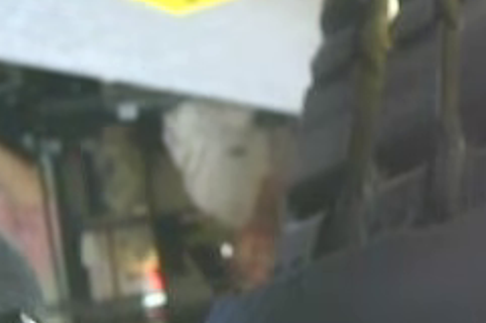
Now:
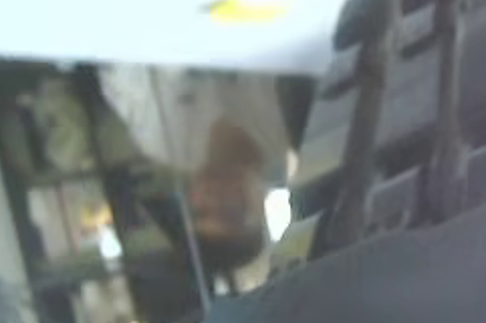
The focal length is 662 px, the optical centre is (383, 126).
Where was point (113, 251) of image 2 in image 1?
[156, 298]
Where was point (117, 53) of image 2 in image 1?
[237, 95]
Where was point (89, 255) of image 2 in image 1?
[132, 299]
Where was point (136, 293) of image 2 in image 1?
out of view
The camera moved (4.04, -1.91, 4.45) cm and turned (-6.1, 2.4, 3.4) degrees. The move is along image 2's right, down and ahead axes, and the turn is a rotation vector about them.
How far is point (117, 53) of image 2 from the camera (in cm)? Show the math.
Same point in image 1: (237, 95)
Lens distortion: small
With the camera's turn undone = (237, 95) rotated by (6.1, -2.4, -3.4) degrees = (202, 33)
Disparity in x = 202 − 117 = 85 px
Pixels from centre = 202 − 383 = -181 px
Depth = (focal length × move right − pixels from centre × move ahead) / disparity = (662 × 4.04 − (-181) × 4.45) / 85 = (2674.48 − (-805.45)) / 85 = 3479.93 / 85 = 40.9 cm
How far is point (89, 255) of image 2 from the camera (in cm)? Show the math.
Same point in image 1: (132, 299)
Lens distortion: small
With the camera's turn undone = (132, 299) rotated by (6.1, -2.4, -3.4) degrees = (115, 243)
Disparity in x = 115 − 89 = 26 px
Pixels from centre = 115 − 383 = -268 px
Depth = (focal length × move right − pixels from centre × move ahead) / disparity = (662 × 4.04 − (-268) × 4.45) / 26 = (2674.48 − (-1192.6)) / 26 = 3867.08 / 26 = 148.7 cm
